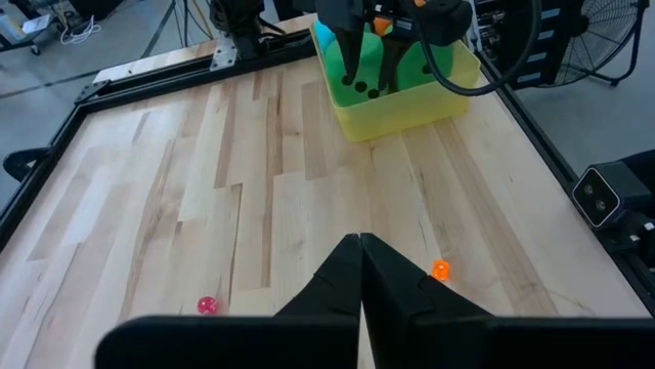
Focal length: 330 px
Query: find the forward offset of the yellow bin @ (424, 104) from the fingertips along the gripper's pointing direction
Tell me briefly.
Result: The yellow bin is 32.9 cm ahead.
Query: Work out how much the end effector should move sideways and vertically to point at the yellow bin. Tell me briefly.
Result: Move 10.6 cm to the right and 1.2 cm up.
